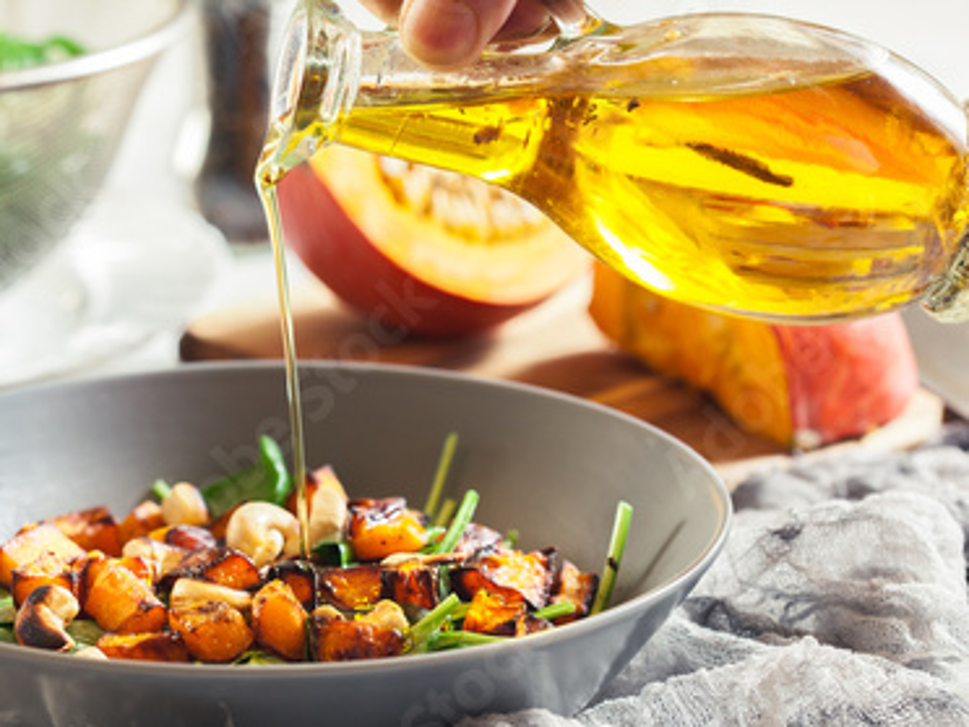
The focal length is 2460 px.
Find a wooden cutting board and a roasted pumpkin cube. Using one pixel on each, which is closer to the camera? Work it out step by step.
Wooden cutting board: at (530, 363), depth ≈ 85.6 cm
Roasted pumpkin cube: at (506, 577), depth ≈ 59.5 cm
Depths: 59.5 < 85.6
Answer: roasted pumpkin cube
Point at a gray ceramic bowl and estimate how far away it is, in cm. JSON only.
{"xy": [199, 441], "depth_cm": 70.2}
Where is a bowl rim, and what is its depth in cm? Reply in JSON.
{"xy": [256, 673], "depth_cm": 51.3}
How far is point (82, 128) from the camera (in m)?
0.864
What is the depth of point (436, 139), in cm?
59.0
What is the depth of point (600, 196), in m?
0.602
